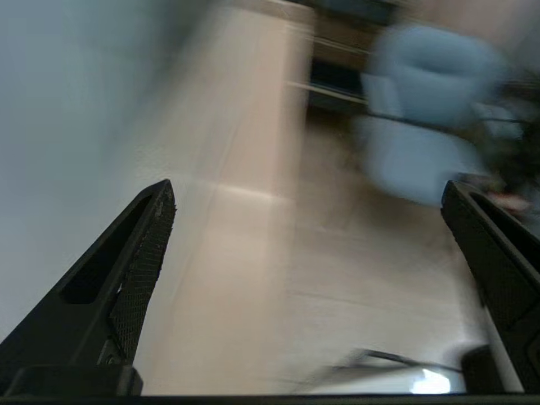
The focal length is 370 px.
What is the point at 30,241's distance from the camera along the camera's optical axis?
0.853ft

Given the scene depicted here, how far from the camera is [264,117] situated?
1.754ft

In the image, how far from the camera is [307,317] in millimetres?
1341

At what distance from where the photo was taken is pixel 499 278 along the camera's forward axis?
9.1cm

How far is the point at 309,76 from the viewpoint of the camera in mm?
2074

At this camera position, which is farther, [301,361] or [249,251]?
[301,361]

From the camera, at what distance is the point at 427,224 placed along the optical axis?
190.2 centimetres

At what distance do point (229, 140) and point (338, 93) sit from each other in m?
1.71

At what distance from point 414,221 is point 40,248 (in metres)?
1.87

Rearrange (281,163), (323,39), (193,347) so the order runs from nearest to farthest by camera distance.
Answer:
(193,347), (281,163), (323,39)

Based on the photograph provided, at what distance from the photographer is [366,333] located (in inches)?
53.71

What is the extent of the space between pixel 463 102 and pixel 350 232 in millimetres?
775

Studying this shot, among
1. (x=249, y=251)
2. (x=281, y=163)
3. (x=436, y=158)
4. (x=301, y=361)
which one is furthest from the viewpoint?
(x=436, y=158)

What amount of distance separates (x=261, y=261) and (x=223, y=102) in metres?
0.27

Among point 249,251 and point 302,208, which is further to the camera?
point 302,208

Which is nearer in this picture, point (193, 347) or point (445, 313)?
point (193, 347)

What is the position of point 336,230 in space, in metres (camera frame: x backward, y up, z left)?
(-1.677, -0.129, -0.305)

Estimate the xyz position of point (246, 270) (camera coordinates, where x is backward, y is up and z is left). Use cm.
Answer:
(-34.3, -6.4, 2.2)

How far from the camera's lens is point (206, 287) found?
323 mm

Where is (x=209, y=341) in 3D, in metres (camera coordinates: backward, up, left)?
(-0.289, -0.110, 0.048)

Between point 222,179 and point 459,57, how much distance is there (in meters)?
1.55

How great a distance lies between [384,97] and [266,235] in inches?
48.25

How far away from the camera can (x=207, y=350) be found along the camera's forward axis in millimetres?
284
